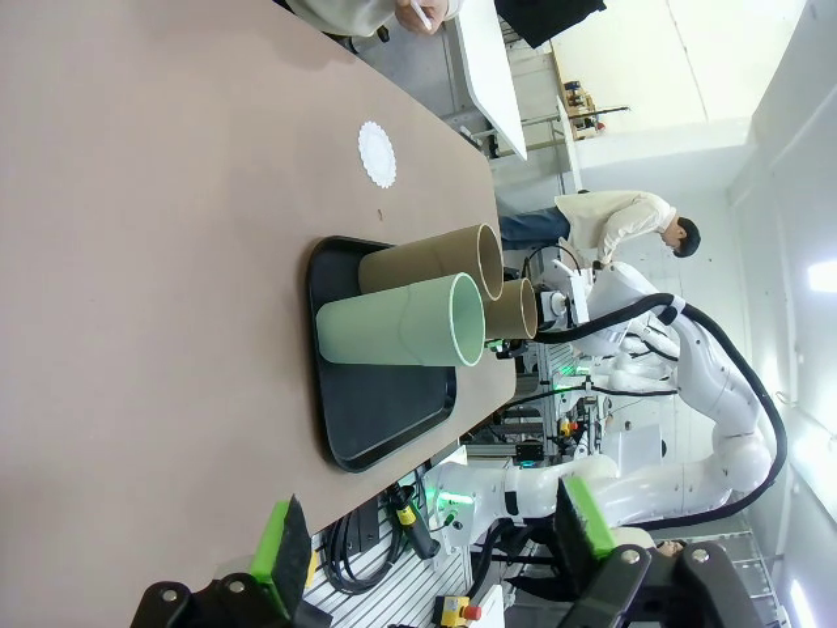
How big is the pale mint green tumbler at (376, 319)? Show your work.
Physical span ≈ 17.0 cm
Endpoints: (317, 319), (484, 319)
Span in pixels = 484 - 317 = 167 px
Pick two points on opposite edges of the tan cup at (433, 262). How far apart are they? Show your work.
Physical span ≈ 16.6 cm
Endpoints: (361, 262), (501, 262)
Span in pixels = 501 - 361 = 140 px
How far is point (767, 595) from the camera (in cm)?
222.0
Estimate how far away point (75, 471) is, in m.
0.240
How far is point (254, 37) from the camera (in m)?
0.421
